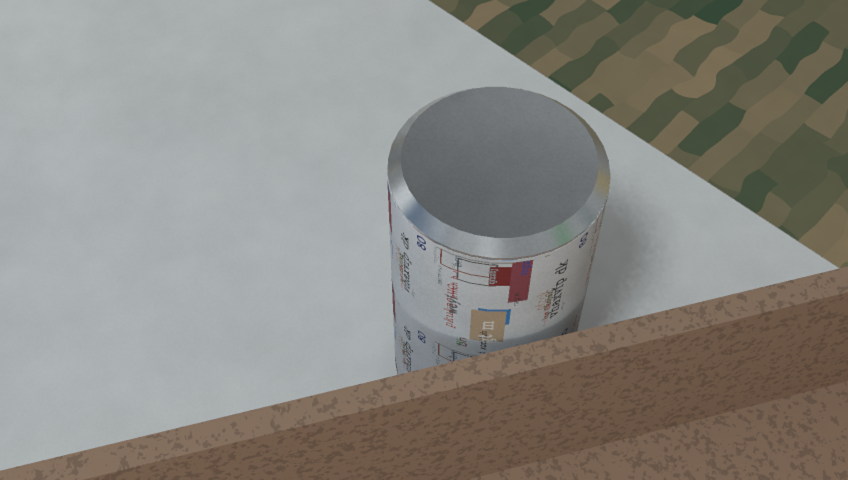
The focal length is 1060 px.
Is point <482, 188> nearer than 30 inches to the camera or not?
yep
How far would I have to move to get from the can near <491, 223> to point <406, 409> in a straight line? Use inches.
2.6
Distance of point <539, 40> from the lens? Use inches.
60.6
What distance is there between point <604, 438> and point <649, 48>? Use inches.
48.3
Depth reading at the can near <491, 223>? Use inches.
11.7
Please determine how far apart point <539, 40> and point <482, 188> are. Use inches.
50.2
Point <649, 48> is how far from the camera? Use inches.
60.2
